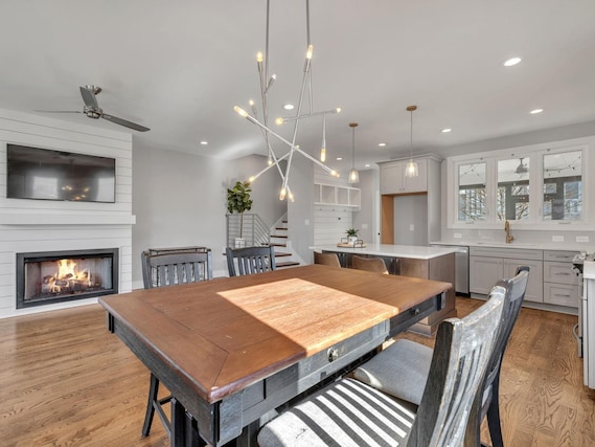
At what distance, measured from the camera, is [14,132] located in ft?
11.8

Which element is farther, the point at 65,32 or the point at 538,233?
the point at 538,233

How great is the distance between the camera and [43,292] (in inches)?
154

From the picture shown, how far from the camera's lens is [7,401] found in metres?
1.90

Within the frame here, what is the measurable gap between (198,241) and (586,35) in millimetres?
6031

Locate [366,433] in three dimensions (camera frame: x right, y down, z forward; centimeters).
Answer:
(22, 67, 92)

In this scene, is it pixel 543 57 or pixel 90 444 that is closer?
pixel 90 444

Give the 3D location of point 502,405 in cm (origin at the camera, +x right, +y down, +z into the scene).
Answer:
(137, 122, 199)

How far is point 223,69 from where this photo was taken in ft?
8.68

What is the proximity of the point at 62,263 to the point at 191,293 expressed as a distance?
3.80m

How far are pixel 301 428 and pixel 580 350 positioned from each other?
3116mm

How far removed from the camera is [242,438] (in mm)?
979

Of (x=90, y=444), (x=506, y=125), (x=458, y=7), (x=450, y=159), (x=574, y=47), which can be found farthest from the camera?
(x=450, y=159)

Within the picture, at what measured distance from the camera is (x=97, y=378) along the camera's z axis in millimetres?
2210

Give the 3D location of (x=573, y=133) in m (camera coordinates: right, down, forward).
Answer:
(3.88, -1.27, 4.24)

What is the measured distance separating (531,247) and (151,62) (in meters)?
5.09

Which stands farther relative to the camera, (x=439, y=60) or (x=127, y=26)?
(x=439, y=60)

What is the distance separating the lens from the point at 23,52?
235 cm

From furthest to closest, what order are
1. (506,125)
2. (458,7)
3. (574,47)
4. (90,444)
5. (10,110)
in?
(506,125)
(10,110)
(574,47)
(458,7)
(90,444)

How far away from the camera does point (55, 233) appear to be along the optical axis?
3918 millimetres

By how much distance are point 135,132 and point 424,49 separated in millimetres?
4138

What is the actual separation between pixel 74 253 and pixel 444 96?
5.23 meters

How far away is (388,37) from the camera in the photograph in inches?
87.8
